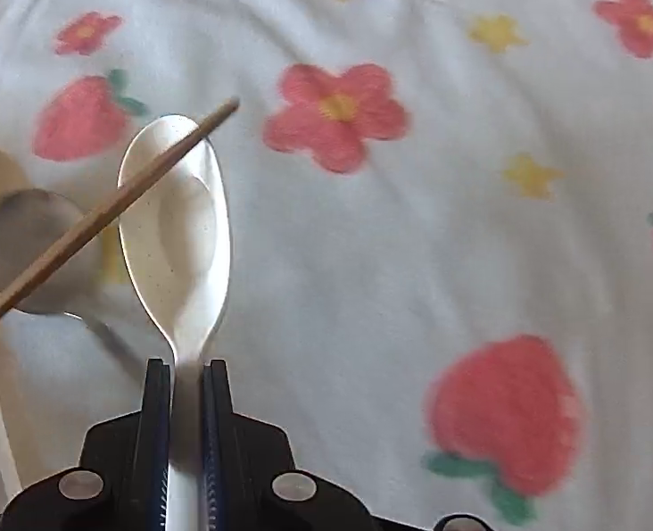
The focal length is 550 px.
**Report the depth value at point <538, 460>. Measure in cm. Say it as you would aloud.**
Fifteen centimetres

**Report the depth value at point <16, 203>. Measure in cm. Say it as you would aloud.**
Seventeen centimetres

**Report the depth value at the white spoon at <185, 213>. Measure in cm. Say it as you would aloud.**
Fourteen centimetres

**Report the depth value at point <427, 478>. Measure in cm. Say it as you would aloud.**
Fifteen centimetres

**Report the depth value at point <379, 6>. Measure in cm. Say it as you would aloud.**
Twenty-three centimetres

**Report the depth value at point <501, 127>. Measure in cm. Say it as you would aloud.**
Twenty centimetres

**which one is more distant point <81, 148> or point <331, 335>**
Point <81, 148>

**How long would a straight line from point <427, 478> to point <538, 460> be in cm? Say it as you would aloud.**
Three centimetres

